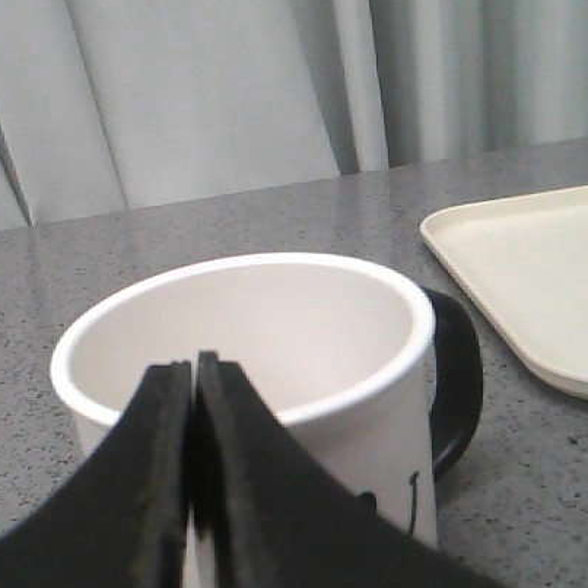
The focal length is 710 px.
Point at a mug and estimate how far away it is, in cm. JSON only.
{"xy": [257, 365], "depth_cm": 23.1}
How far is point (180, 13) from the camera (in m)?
0.592
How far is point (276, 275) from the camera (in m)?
0.223
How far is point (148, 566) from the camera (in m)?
0.063
